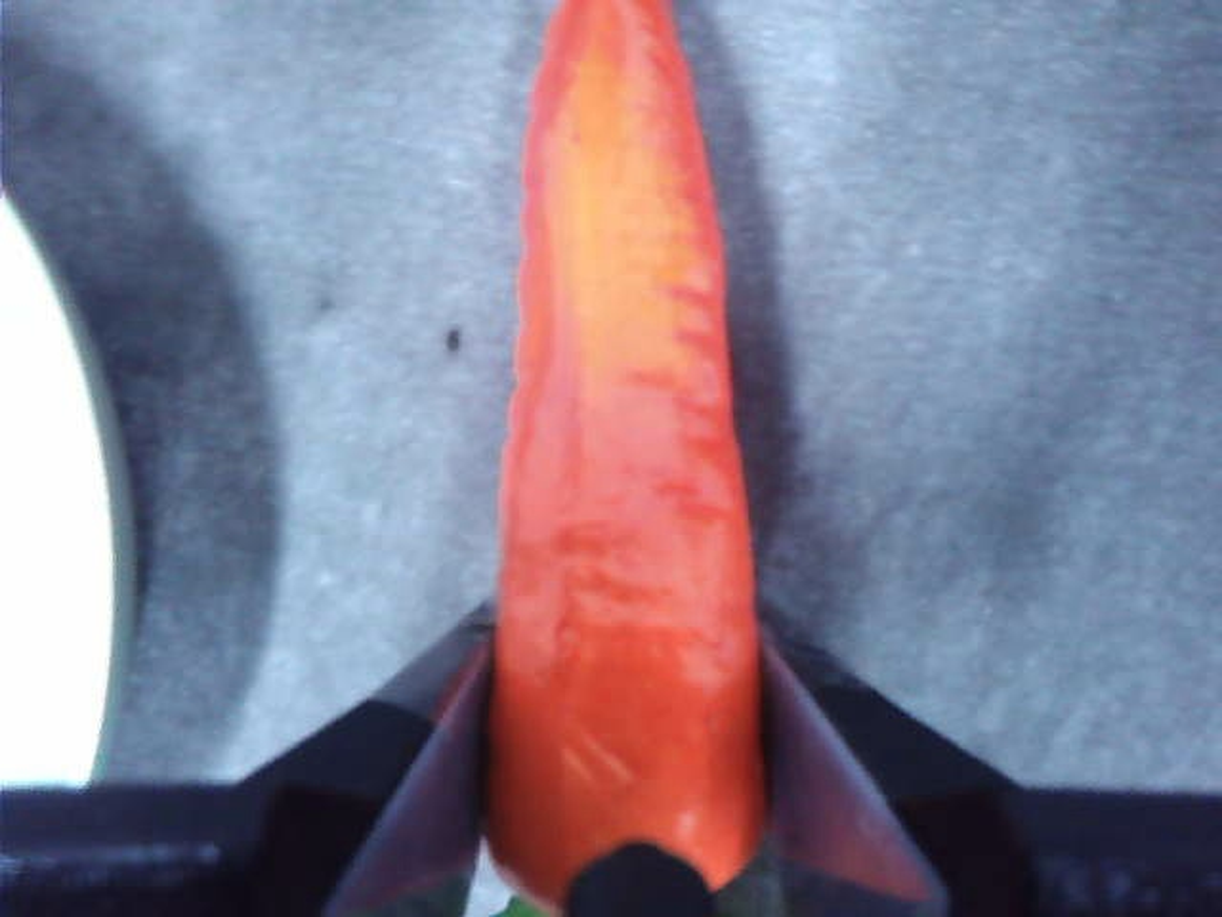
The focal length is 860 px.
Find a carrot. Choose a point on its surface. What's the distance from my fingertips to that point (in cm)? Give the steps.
Where the fingertips would meet: pixel (625, 622), depth ≈ 13.4 cm
Carrot: pixel (623, 495), depth ≈ 10.2 cm
Forward = object depth − fingertip depth = 10.2 − 13.4 = -3.2 cm
Right of the fingertips ≈ 0.0 cm
Down from the fingertips ≈ -2.1 cm
Distance = √(forward² + right² + down²) = √((-3.2)² + 0.0² + (-2.1)²) = 3.8 cm
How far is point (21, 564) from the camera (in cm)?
15.8
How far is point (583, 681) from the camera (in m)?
0.097
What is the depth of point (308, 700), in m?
0.105
